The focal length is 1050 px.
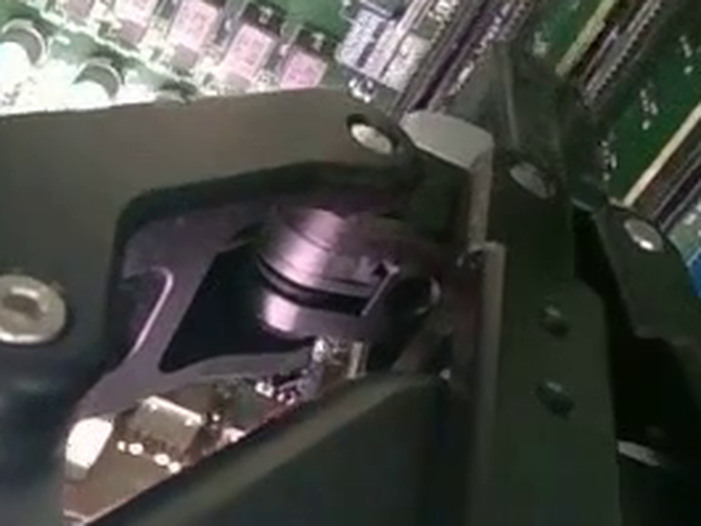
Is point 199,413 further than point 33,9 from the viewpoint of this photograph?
Yes

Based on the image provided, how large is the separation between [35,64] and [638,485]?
14.0cm

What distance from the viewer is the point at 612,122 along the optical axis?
0.184 m

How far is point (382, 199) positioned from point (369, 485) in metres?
0.044

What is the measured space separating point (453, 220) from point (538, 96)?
37 millimetres

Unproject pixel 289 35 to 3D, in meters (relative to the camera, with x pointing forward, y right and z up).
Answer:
(0.185, -0.011, 0.040)

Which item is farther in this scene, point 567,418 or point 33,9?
point 33,9

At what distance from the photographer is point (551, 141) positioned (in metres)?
0.141

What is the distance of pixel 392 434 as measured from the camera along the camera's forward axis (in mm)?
85

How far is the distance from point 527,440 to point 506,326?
1.5cm

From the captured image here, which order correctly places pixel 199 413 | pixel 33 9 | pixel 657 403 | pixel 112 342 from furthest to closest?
pixel 199 413, pixel 33 9, pixel 657 403, pixel 112 342

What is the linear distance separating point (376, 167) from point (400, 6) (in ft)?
0.242

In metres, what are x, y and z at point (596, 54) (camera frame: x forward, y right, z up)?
(0.178, 0.043, 0.036)

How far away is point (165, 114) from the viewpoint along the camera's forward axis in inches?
4.09

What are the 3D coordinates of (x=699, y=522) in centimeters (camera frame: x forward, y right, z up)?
(8.9, 3.0, -2.2)

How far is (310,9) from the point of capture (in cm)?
18.2

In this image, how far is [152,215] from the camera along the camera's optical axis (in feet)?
0.303

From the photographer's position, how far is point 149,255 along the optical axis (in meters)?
0.097

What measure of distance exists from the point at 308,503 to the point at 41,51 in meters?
0.138

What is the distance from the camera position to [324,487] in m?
0.077

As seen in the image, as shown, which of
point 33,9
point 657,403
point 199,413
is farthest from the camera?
point 199,413

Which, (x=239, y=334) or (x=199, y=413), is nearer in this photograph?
(x=239, y=334)

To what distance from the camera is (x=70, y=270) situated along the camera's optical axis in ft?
0.264
